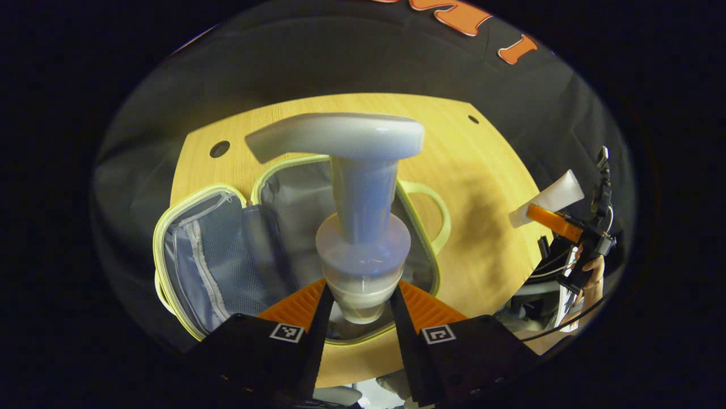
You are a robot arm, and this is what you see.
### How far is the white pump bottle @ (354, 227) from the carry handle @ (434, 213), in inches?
~10.5 in

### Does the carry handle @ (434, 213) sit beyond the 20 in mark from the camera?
no

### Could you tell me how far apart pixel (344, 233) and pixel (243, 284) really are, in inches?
~9.1 in

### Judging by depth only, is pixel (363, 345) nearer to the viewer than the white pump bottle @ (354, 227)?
no

